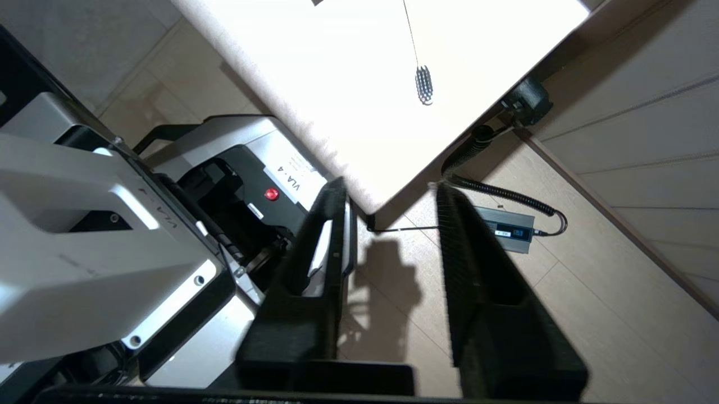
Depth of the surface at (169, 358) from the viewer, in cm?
39.1 centimeters
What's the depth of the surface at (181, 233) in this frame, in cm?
40.5 centimeters
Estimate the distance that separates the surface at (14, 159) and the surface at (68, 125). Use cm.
17.4 centimeters
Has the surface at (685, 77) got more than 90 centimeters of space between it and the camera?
nope
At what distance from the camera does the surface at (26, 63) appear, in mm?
420 millimeters
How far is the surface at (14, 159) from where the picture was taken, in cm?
26.2 centimeters
